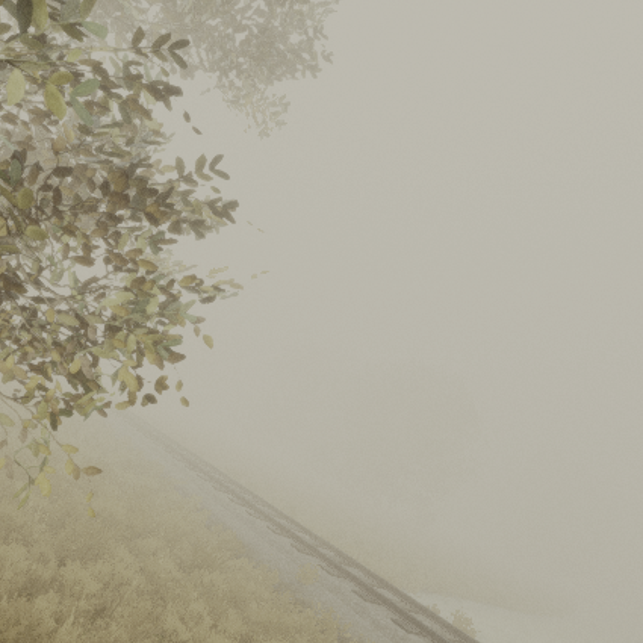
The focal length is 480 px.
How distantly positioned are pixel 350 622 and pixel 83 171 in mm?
8433

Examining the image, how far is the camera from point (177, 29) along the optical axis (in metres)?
7.35

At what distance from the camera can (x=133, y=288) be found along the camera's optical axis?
4219 millimetres

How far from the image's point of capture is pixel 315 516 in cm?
2371

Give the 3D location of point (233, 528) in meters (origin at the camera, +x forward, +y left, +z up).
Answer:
(12.48, 2.35, -5.56)

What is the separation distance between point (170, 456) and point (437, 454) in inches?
1246

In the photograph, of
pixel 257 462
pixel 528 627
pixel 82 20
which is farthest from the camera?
pixel 257 462

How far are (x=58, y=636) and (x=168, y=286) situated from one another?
3830mm

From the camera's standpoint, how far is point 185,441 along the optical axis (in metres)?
29.0

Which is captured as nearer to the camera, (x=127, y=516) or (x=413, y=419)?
(x=127, y=516)

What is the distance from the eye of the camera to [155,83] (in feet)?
13.4

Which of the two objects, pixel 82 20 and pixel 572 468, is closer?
pixel 82 20

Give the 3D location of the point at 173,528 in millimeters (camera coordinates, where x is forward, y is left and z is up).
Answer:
(9420, 3012, -4225)

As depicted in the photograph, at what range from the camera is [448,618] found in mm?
16890

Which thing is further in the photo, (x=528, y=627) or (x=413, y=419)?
(x=413, y=419)

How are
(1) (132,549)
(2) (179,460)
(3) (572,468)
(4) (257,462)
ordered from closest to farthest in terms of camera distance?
(1) (132,549) → (2) (179,460) → (4) (257,462) → (3) (572,468)

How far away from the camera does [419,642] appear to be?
30.1 ft

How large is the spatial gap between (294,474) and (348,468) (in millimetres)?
6205
